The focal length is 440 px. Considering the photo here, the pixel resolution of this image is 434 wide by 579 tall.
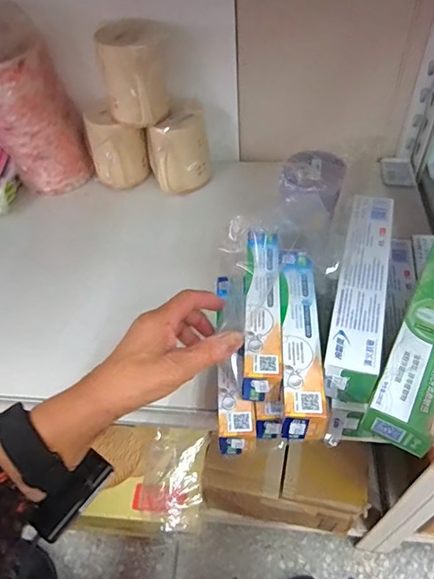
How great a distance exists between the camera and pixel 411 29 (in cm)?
56.5

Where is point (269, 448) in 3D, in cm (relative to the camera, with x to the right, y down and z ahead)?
(8.6, 25.9, 72.0)

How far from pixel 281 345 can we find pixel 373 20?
468 millimetres

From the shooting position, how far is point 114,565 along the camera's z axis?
2.929 ft

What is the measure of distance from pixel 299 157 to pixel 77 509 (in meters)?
0.420

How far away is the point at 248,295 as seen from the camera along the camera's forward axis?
1.413ft

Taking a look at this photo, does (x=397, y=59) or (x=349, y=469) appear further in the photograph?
(x=349, y=469)

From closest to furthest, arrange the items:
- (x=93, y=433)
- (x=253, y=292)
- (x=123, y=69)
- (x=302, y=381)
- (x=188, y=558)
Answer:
1. (x=93, y=433)
2. (x=302, y=381)
3. (x=253, y=292)
4. (x=123, y=69)
5. (x=188, y=558)

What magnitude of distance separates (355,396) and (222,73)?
49.8 centimetres

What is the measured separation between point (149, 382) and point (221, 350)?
6.3 centimetres

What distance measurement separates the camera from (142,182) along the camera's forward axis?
0.699 meters

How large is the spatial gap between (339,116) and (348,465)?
0.548 meters

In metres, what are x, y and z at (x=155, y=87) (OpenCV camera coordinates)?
(-0.080, -0.264, 0.578)

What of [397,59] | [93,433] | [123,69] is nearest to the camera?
[93,433]

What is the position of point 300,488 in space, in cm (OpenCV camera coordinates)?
(13.6, 32.1, 71.4)

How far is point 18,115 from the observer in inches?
23.47

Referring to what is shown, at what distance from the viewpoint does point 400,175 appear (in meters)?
0.688

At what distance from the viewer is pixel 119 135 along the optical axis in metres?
0.630

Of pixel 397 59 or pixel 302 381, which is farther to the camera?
pixel 397 59

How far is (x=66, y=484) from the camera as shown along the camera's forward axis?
1.130 feet

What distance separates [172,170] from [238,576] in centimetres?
78.0

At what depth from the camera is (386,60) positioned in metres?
0.602

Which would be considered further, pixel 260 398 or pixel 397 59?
pixel 397 59
